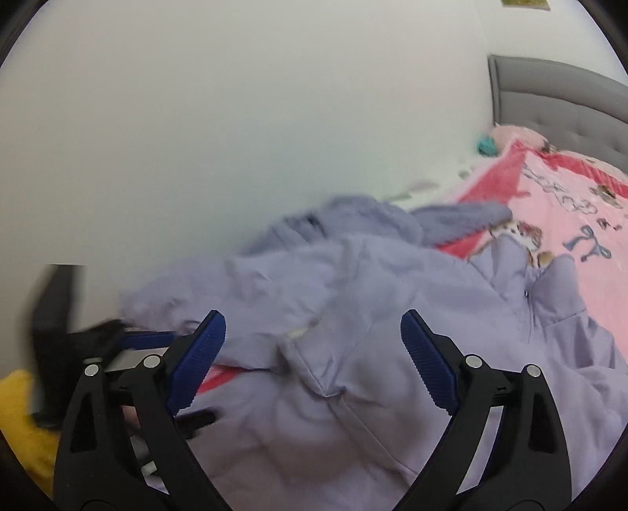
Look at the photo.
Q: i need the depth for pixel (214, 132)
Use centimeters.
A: Close to 46.3 centimeters.
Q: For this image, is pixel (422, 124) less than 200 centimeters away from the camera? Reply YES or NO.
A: YES
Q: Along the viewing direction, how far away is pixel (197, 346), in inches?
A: Looks like 3.4 inches.
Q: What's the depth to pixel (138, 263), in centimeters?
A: It's 46.0 centimeters away.
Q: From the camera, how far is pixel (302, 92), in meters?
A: I'd say 0.540 meters.
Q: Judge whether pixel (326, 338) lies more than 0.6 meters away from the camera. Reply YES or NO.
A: NO
